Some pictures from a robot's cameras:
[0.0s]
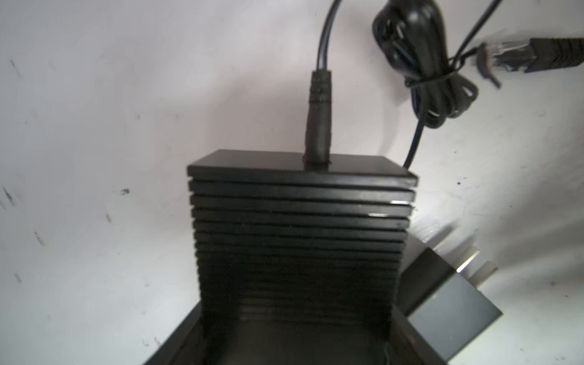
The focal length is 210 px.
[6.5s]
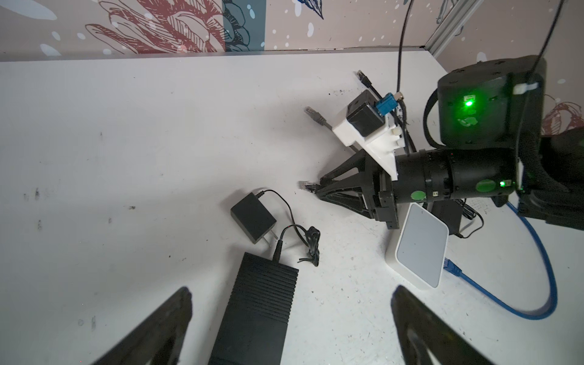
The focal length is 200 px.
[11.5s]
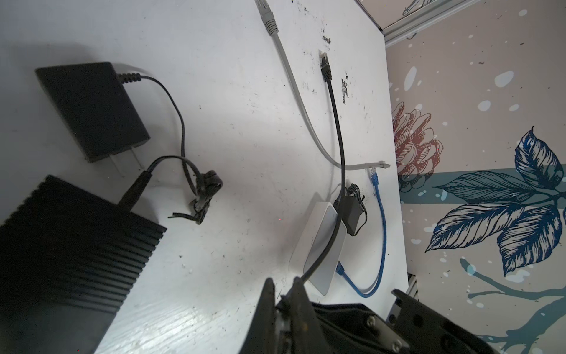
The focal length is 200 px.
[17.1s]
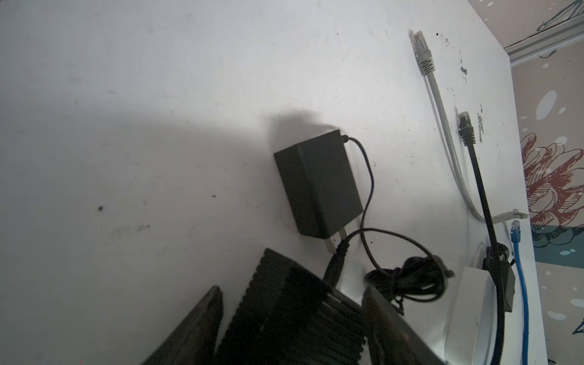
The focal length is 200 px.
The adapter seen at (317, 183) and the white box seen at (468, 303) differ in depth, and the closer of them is the adapter.
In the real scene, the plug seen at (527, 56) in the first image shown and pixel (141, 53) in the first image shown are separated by 21.7 cm, point to point.
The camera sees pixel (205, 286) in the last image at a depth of 9.6 cm.
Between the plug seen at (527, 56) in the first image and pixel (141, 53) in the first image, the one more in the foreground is the plug seen at (527, 56) in the first image.
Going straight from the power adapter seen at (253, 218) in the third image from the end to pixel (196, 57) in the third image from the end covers 31.8 cm.
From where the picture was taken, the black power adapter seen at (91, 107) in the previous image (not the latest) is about 11.7 cm away.
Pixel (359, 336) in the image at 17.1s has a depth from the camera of 10.9 cm.
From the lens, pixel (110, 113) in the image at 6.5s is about 29.6 cm away.
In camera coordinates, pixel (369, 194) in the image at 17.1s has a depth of 16.5 cm.
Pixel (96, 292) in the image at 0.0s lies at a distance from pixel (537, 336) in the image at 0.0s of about 29.8 cm.
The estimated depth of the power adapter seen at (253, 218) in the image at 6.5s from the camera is 25.1 cm.
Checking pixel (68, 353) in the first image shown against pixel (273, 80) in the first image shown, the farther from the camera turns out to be pixel (68, 353) in the first image shown.
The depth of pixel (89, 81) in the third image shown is 11.6 cm.
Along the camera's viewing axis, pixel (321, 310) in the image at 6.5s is 24.6 cm out.
